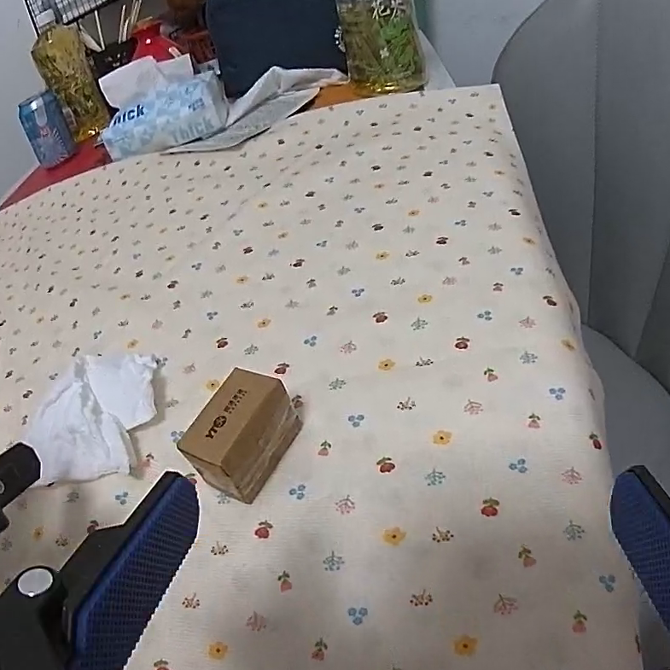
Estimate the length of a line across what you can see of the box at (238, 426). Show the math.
Physical size ≈ 3.9 cm
Edge pixels: (206, 402), (281, 459)
Size in the image = √((281 - 206)² + (459 - 402)²) = 94 px
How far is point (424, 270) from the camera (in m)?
0.300
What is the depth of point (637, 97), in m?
0.481
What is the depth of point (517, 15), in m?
0.848
